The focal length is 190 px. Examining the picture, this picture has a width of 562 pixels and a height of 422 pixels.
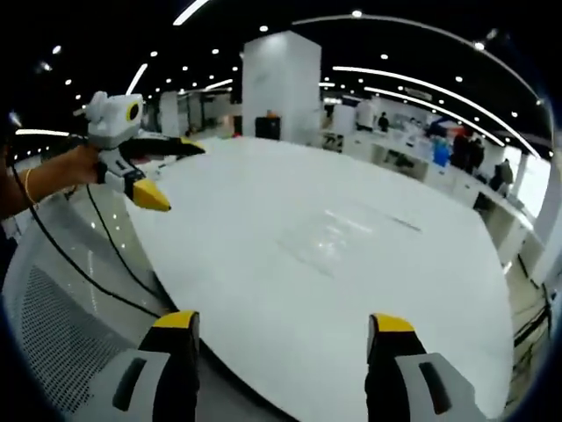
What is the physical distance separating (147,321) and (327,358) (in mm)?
299

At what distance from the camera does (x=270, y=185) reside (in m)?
0.651

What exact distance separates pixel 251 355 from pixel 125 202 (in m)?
0.713

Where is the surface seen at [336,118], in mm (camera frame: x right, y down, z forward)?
(698, -1339, 2045)

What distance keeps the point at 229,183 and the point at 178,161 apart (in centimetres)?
54.3

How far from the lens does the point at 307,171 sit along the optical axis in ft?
2.600

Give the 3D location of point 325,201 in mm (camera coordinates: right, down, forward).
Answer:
(136, -65, 575)

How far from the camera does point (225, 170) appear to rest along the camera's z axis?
782mm

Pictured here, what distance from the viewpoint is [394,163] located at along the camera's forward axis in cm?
337.6

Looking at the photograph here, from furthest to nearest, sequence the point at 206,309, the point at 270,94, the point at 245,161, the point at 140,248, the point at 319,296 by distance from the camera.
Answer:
1. the point at 270,94
2. the point at 245,161
3. the point at 140,248
4. the point at 319,296
5. the point at 206,309

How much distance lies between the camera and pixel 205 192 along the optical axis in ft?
1.945

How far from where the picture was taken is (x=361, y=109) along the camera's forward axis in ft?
9.823

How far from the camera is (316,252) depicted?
388 mm

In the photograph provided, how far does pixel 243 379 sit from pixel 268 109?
2728mm

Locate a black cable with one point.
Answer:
(114,247)

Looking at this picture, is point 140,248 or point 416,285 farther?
point 140,248

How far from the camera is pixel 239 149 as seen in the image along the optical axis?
3.696ft

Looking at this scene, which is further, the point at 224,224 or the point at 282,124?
the point at 282,124
